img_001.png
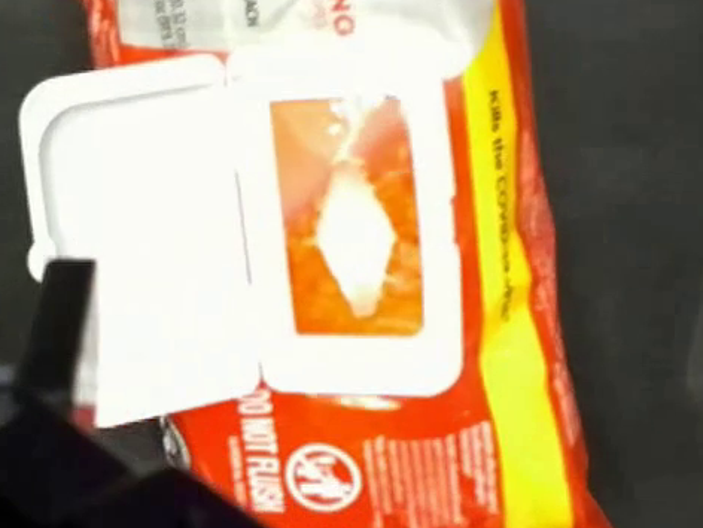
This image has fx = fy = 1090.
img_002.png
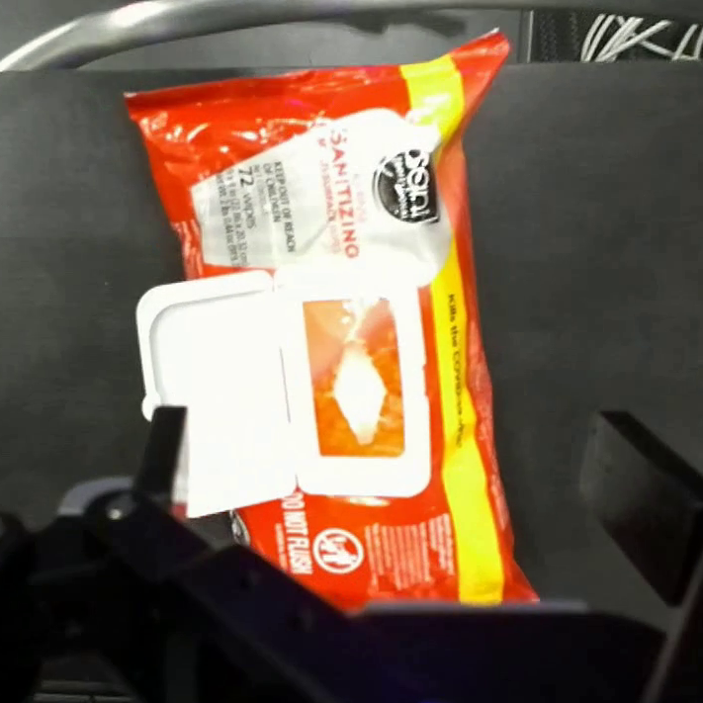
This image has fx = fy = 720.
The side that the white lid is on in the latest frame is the left.
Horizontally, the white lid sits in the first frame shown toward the left.
